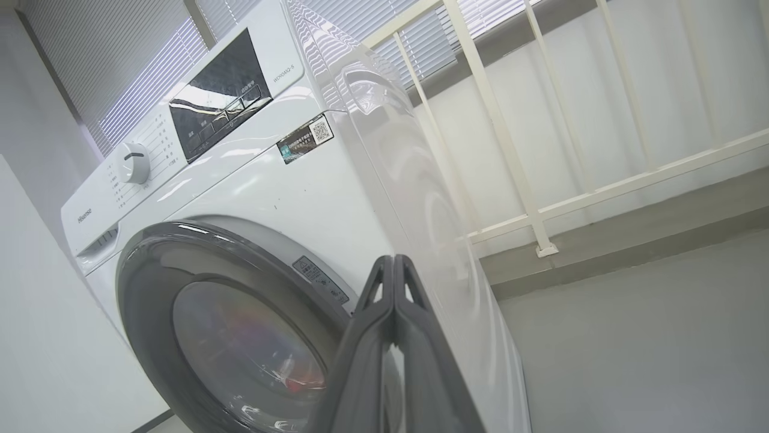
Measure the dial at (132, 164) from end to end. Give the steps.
True size ≈ 5.1 cm
Edges: (127, 143), (138, 183)
Size in the image = √((138 - 127)² + (183 - 143)²) = 41 px
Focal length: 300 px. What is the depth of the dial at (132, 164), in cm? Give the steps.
Distance = focal length × true size / size in the image = 300 × 5.1 / 41 = 37.3 cm
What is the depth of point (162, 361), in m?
0.50
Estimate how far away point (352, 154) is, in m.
0.29
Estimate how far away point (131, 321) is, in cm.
42.8
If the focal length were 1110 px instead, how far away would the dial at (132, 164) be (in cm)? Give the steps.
Distance = focal length × true size / size in the image = 1110 × 5.1 / 41 = 138.1 cm
